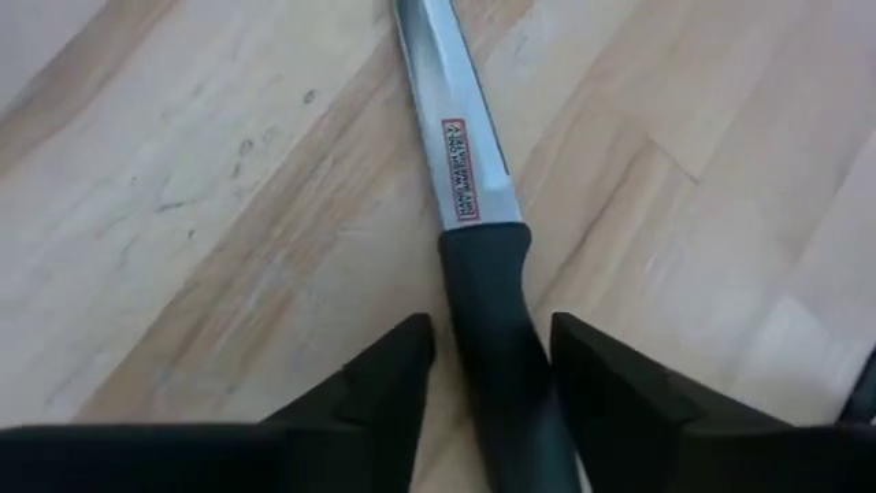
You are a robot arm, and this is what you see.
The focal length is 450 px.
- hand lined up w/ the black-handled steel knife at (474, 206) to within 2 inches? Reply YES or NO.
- YES
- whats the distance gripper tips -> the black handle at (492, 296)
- Approximately 13 millimetres
